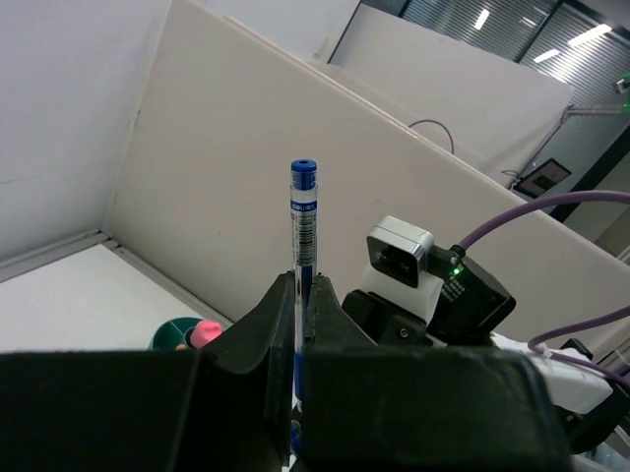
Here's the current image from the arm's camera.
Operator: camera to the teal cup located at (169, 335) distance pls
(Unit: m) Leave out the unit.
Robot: 0.654
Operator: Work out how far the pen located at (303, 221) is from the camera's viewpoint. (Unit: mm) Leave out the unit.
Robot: 132
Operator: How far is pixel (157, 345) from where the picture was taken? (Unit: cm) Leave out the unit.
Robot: 63.1
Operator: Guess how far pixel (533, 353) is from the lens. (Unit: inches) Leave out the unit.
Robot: 16.5
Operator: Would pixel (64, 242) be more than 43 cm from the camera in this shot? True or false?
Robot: true
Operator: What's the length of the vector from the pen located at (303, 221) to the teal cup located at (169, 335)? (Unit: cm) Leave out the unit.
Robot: 60.4
